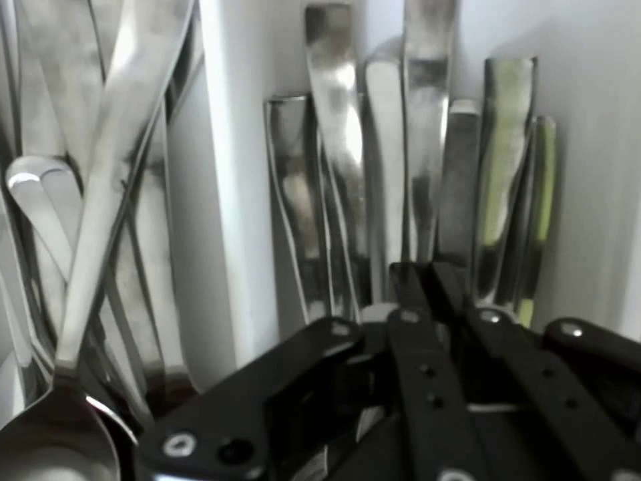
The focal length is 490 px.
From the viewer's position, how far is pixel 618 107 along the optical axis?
0.138 meters

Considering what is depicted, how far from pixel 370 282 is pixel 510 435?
0.088 meters

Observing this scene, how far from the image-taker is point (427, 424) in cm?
8.0

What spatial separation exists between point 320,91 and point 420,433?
0.111 meters

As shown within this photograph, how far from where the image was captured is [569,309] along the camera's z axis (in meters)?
0.161

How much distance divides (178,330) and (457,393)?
11.8 centimetres

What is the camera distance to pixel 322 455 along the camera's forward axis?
115mm

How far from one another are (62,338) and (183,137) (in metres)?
0.082

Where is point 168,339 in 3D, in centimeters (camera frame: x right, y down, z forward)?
(-5.5, 3.6, 17.8)

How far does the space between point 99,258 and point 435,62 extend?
12.8 centimetres

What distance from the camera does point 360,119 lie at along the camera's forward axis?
159 millimetres

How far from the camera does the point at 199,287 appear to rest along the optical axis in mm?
185

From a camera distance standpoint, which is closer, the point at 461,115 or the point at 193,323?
the point at 461,115

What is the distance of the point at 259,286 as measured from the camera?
0.519ft

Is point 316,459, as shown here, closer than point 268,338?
Yes

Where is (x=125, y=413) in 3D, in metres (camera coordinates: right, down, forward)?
(-0.073, 0.066, 0.186)

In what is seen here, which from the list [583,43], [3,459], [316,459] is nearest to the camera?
[316,459]

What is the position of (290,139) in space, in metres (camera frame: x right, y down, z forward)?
(-0.010, -0.034, 0.164)

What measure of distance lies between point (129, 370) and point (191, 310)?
0.030 metres

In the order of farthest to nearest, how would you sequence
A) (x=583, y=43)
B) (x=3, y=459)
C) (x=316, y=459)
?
(x=3, y=459) > (x=583, y=43) > (x=316, y=459)

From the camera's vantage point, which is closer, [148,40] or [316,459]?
[316,459]

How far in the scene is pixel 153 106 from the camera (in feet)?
0.535

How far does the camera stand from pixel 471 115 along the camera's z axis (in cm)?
15.7
